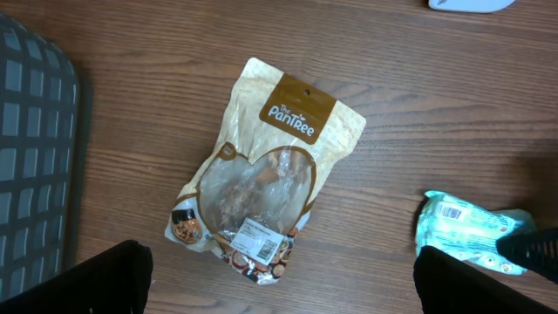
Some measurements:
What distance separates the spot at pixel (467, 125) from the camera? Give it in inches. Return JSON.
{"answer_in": 13.1}
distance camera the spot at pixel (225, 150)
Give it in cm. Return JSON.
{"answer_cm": 32.6}
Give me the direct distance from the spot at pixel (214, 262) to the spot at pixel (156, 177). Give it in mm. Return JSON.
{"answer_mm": 125}
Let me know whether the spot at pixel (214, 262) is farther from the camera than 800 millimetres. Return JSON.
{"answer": false}
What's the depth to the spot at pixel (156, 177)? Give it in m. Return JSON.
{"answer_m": 0.345}
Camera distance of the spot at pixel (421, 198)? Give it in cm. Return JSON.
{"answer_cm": 33.6}
